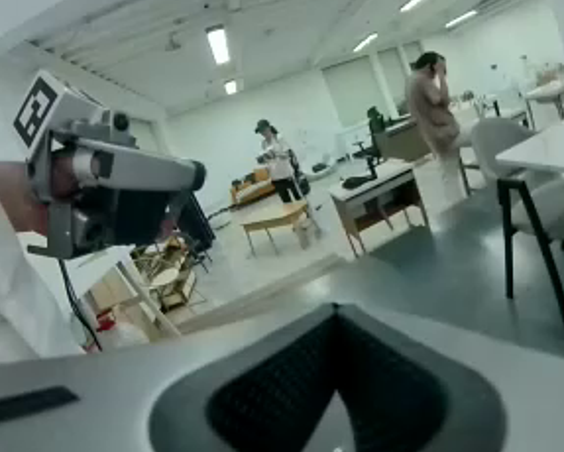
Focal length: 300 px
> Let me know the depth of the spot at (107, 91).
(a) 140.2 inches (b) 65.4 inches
(a)
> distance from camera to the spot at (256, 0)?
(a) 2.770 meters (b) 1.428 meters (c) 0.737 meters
(a)
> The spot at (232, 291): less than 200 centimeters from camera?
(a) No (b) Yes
(a)
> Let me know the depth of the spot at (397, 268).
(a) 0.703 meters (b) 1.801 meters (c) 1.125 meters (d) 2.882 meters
(b)
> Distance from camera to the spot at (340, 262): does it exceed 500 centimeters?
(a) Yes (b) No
(b)
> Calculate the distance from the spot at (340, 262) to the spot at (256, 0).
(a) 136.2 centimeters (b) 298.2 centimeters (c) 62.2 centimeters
(b)
